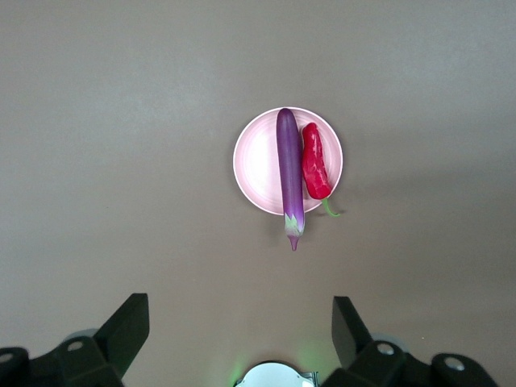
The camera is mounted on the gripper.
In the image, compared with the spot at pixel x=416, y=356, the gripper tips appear higher.
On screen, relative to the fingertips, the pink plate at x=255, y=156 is higher.
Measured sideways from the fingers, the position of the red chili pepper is 10.4 centimeters to the right.
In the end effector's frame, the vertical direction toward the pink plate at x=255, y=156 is up.
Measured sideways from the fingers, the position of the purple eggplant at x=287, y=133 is 5.5 centimeters to the right.
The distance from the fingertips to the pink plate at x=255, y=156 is 44.5 centimeters.
